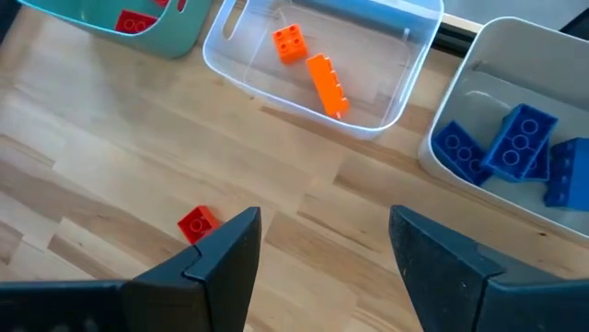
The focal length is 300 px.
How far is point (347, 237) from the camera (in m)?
0.32
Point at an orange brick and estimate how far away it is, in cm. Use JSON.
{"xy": [289, 41], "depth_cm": 33.4}
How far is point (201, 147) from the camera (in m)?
0.36
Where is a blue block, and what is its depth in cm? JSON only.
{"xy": [458, 151], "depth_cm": 29.3}
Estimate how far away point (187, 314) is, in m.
0.05
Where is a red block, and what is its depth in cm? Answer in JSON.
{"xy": [197, 225], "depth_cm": 33.1}
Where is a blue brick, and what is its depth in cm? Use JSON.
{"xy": [567, 193], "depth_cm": 26.7}
